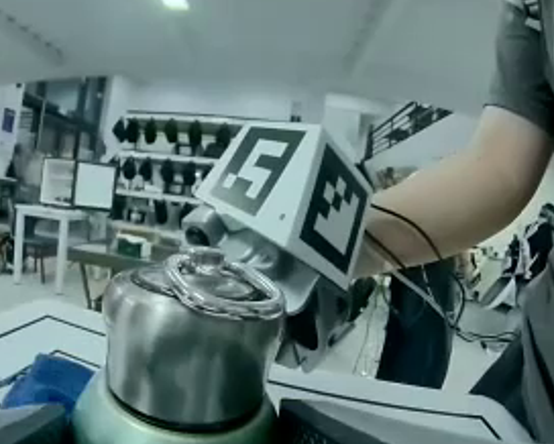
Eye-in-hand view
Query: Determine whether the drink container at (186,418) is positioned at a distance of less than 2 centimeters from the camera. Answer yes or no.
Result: No
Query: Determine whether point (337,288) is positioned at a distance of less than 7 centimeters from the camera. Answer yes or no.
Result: No
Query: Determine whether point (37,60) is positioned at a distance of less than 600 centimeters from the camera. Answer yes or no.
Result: Yes
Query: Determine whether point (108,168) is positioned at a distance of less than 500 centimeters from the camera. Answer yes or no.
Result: Yes
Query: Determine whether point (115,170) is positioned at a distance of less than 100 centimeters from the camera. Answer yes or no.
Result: No
